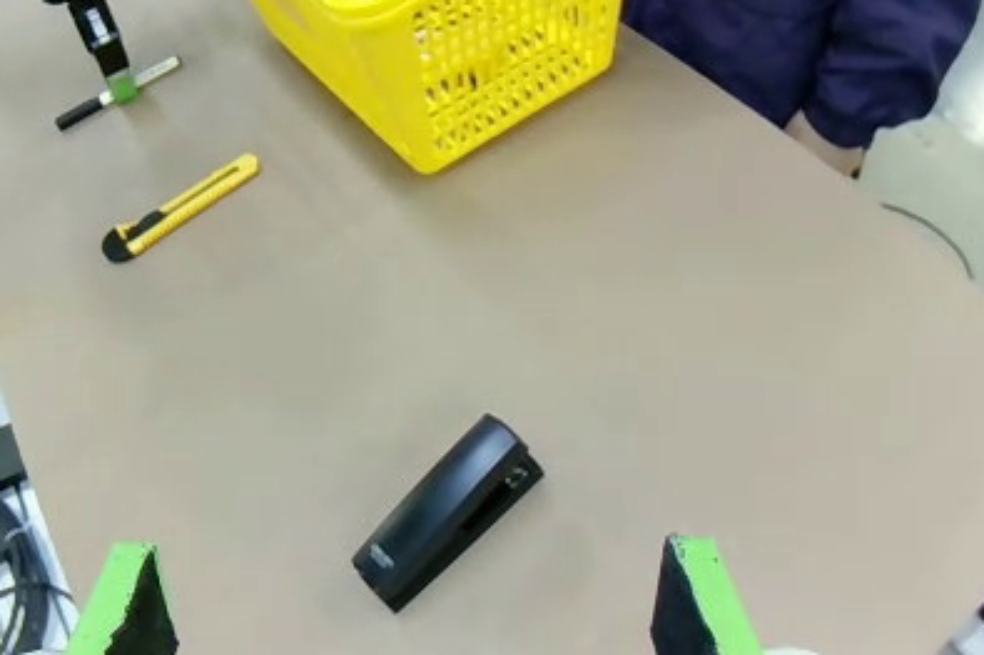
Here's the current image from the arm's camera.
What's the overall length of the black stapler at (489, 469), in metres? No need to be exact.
0.11 m
